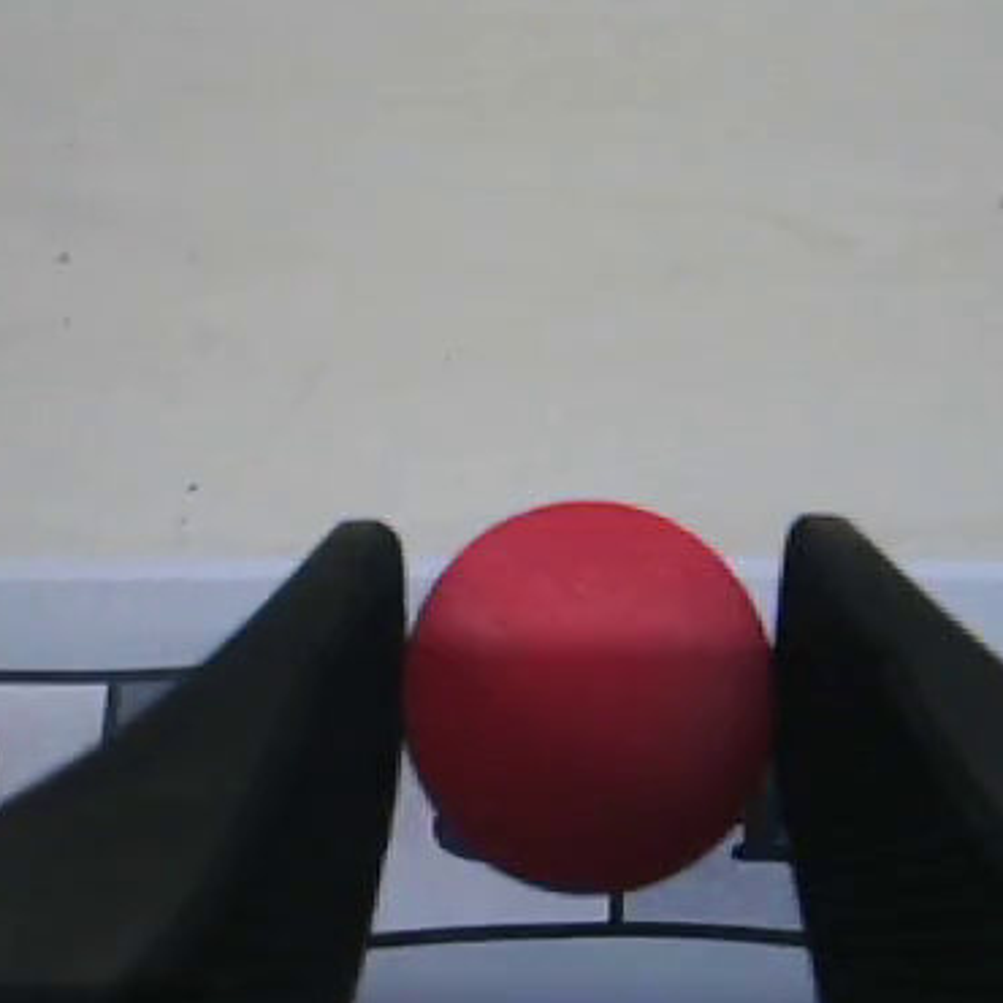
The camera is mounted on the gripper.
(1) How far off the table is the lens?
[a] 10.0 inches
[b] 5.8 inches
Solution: [a] 10.0 inches
